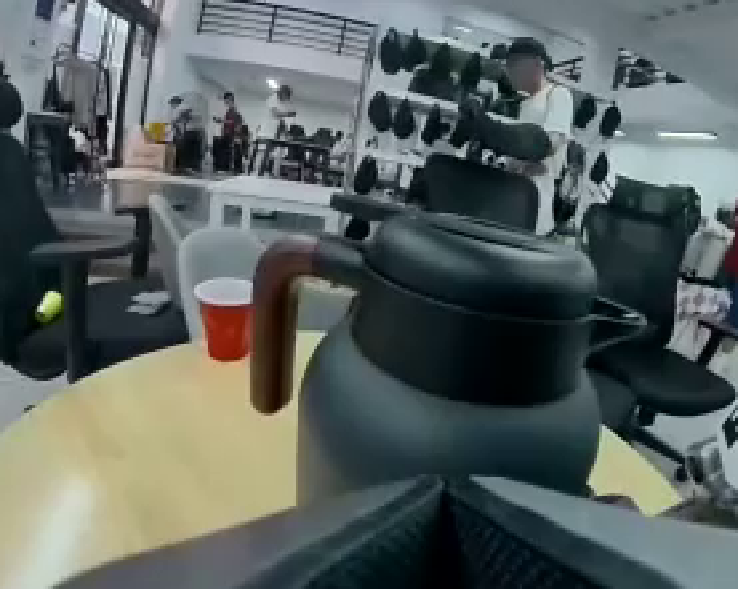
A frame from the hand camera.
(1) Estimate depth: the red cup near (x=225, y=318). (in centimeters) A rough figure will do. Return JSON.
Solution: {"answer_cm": 44}
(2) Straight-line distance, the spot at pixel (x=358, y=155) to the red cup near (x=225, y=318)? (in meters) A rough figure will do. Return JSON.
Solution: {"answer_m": 2.43}
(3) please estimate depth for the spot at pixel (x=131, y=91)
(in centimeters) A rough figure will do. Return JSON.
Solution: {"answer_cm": 617}
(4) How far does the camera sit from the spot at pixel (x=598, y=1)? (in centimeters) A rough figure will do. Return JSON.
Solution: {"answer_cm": 294}
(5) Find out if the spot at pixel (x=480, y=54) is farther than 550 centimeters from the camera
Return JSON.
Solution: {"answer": false}
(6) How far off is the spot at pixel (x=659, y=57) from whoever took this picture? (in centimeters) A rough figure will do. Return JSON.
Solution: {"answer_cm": 317}
